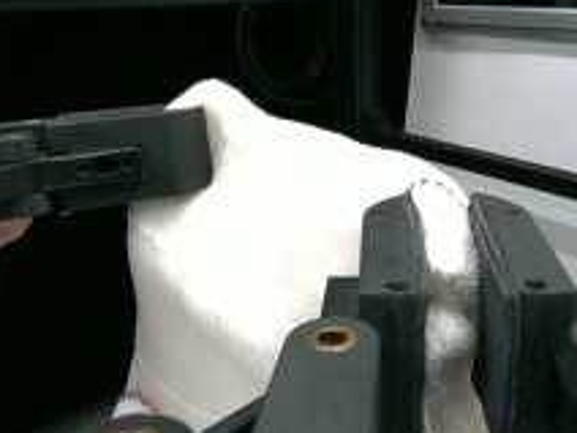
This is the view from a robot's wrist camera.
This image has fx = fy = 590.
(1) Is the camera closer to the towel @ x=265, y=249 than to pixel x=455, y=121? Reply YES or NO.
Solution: YES
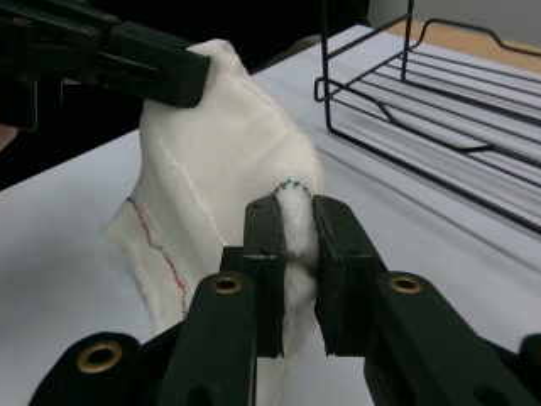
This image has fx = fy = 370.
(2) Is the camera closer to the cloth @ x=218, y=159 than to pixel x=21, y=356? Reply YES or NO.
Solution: YES
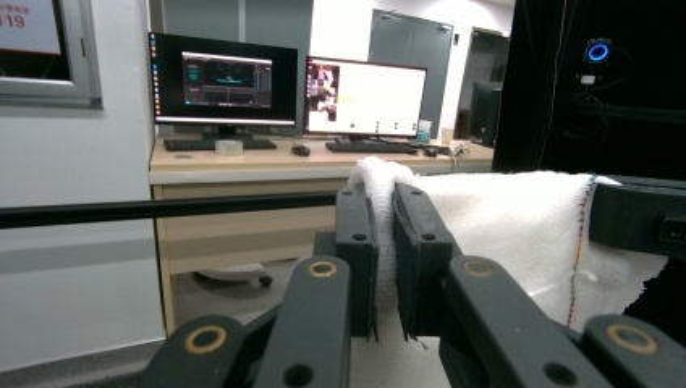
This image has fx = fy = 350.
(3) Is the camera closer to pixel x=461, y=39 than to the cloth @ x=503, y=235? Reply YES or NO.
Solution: NO
